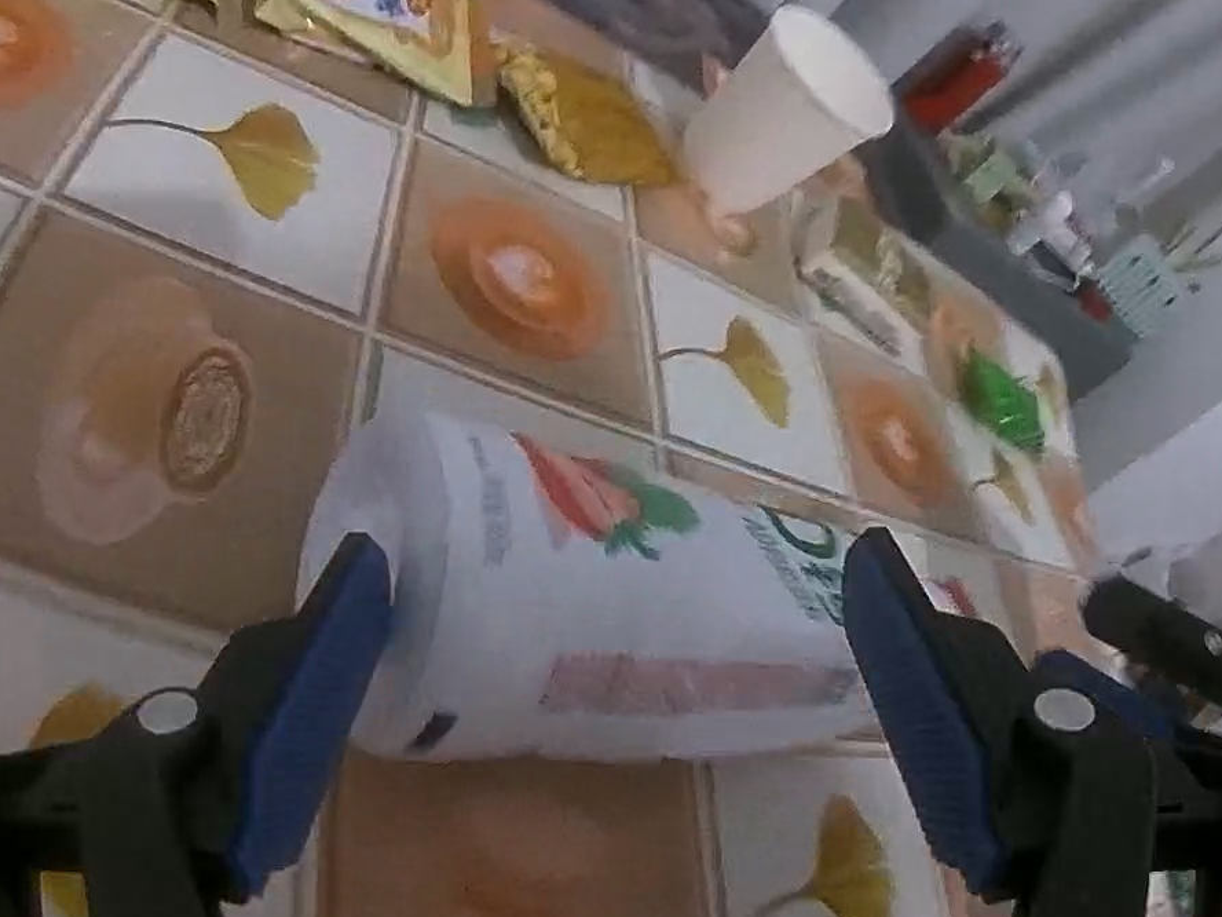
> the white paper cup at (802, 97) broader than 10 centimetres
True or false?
False
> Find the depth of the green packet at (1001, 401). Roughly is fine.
About 44 centimetres
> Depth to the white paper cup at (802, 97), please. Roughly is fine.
About 34 centimetres
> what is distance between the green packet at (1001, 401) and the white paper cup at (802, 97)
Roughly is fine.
About 22 centimetres
